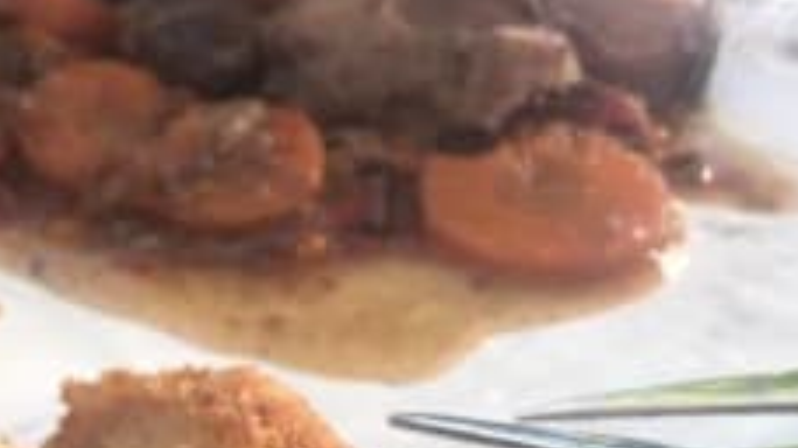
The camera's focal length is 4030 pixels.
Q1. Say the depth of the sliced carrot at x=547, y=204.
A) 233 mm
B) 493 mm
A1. B

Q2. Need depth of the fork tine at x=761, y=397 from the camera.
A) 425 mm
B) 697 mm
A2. A

